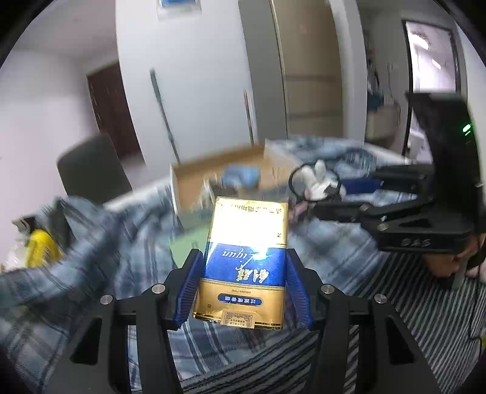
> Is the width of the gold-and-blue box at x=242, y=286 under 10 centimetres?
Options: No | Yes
Yes
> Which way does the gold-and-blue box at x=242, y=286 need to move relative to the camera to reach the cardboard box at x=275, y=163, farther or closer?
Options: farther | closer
farther
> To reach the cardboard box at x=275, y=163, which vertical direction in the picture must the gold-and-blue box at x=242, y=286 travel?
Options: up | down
up
